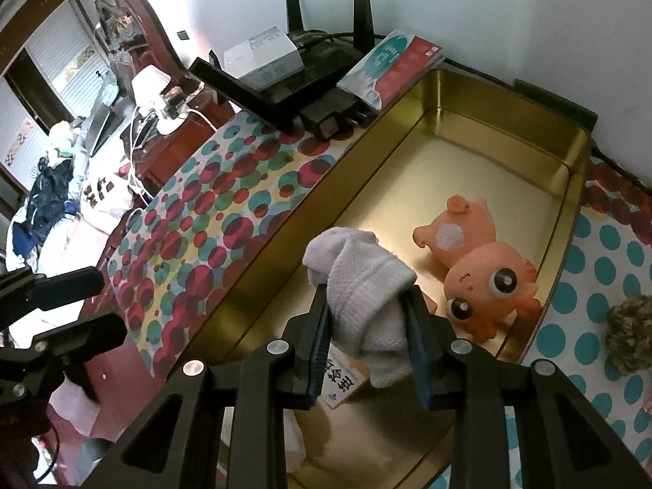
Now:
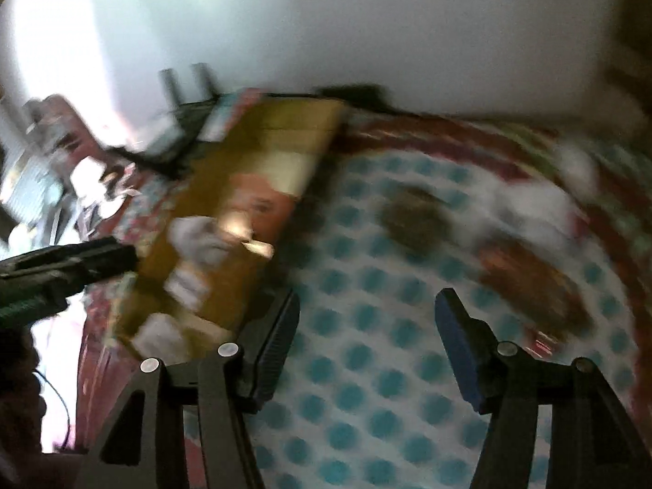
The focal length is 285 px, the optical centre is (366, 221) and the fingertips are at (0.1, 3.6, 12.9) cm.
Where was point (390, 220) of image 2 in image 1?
[620, 326]
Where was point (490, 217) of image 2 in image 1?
out of view
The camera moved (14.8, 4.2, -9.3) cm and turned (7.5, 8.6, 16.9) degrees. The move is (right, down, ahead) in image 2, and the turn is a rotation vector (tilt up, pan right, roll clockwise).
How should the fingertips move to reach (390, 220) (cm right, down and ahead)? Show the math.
Same point in image 1: (620, 326)
Lens distortion: too large to triangulate
Depth ~ 21.9 cm
Right of the camera = (x - centre x) * depth / focal length = (390 - 366) * 21.9 / 285 = 1.8 cm
Down from the camera = (y - centre y) * depth / focal length = (220 - 221) * 21.9 / 285 = -0.1 cm
From the fingertips = (right, down, depth) - fingertips = (1.8, -0.1, 21.9) - (0.1, 3.6, 12.9) = (1.7, -3.7, 9.0) cm
Is that point where the fingertips would close? no
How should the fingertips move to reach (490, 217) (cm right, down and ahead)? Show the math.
Same point in image 1: out of view, so can't triangulate
Depth ~ 20.9 cm
Right of the camera ~ 9.8 cm
Down from the camera ~ -0.3 cm
From the fingertips = (right, down, depth) - fingertips = (9.8, -0.3, 20.9) - (0.1, 3.6, 12.9) = (9.7, -3.9, 8.0) cm
Is that point where the fingertips would close? no
